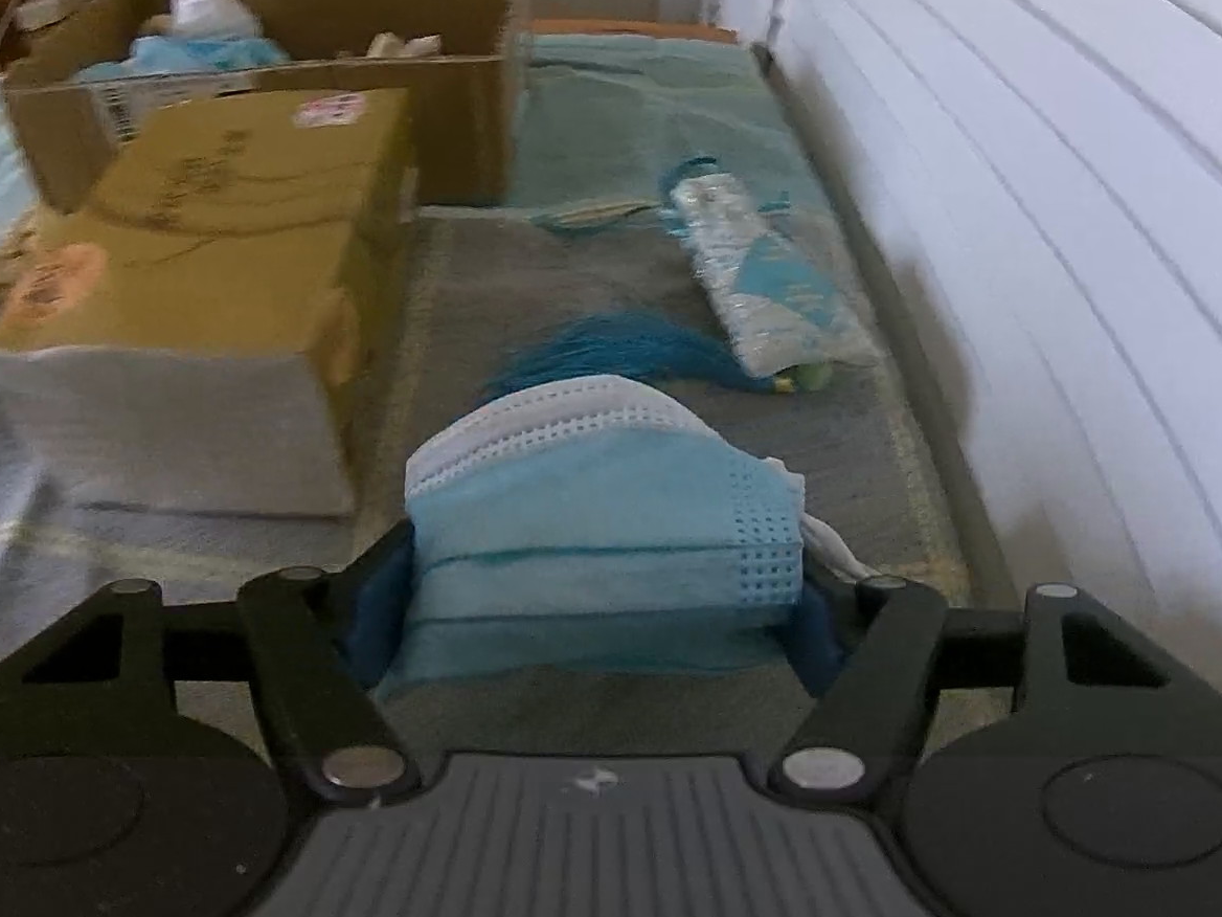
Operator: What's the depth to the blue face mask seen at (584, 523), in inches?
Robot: 4.3 in
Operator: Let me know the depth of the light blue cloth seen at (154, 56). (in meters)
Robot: 0.271 m
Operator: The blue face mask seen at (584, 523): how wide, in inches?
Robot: 2.3 in
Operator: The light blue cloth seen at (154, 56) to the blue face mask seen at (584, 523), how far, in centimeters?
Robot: 28.8 cm
